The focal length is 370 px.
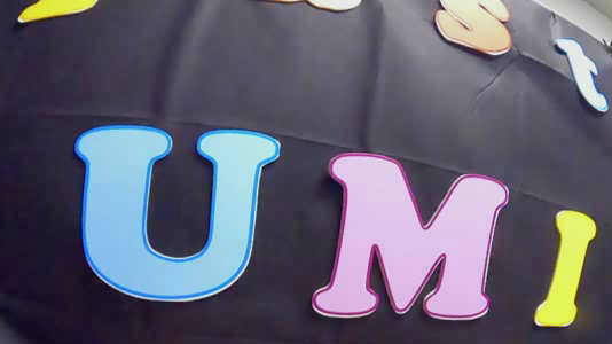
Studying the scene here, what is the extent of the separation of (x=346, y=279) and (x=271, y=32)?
58.4cm

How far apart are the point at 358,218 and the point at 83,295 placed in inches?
22.07

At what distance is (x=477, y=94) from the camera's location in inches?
29.46

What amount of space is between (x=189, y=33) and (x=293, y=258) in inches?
22.08

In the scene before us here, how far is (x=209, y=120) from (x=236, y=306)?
39.9 cm

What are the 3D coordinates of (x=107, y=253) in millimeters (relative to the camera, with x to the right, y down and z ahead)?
(-373, 150, 599)

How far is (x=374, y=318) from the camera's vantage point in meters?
0.647

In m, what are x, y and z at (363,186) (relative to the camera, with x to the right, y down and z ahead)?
(0.107, 0.028, 0.677)

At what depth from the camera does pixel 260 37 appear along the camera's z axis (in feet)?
2.353

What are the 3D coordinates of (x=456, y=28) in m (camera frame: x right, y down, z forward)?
(0.353, -0.430, 0.795)

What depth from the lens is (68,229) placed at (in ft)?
1.963

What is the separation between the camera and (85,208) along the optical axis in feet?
2.012

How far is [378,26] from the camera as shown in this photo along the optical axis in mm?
755

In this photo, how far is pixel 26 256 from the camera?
1.918 feet

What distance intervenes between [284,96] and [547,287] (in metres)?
0.735

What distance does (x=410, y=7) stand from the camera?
78.3 centimetres

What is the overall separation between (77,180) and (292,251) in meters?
0.451

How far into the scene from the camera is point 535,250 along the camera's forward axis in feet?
2.251
